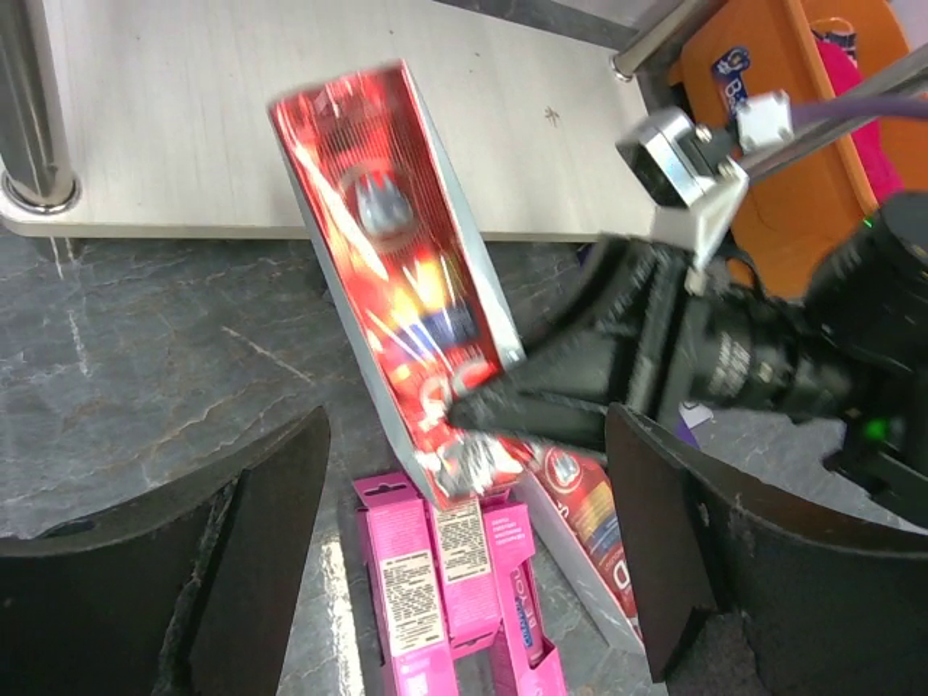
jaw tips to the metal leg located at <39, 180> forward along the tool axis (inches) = 5.5
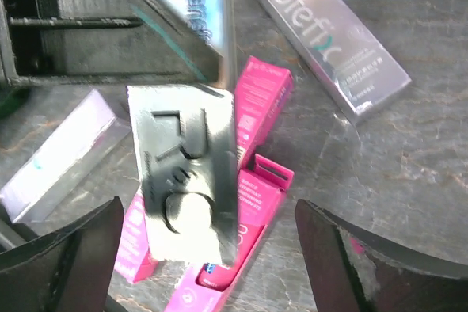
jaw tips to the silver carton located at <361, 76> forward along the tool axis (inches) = 4.6
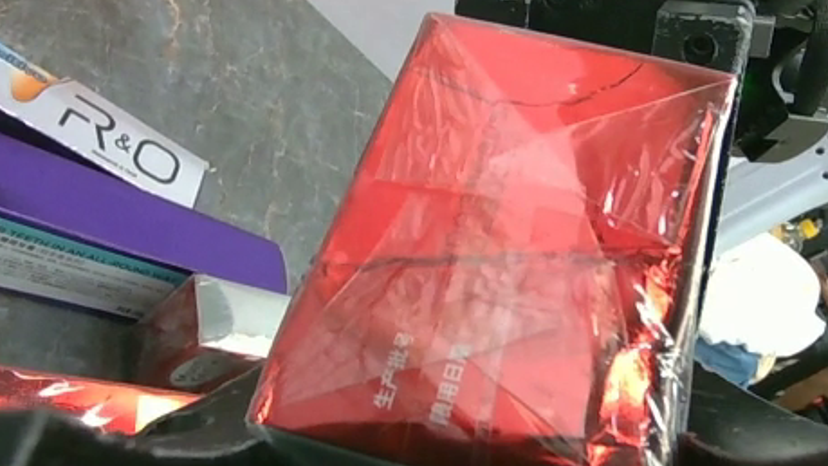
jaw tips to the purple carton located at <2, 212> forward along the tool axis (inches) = 3.7
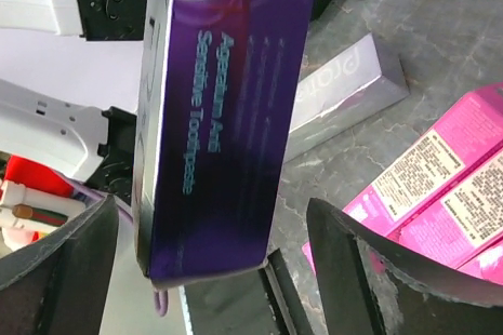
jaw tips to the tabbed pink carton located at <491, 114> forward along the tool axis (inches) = 3.4
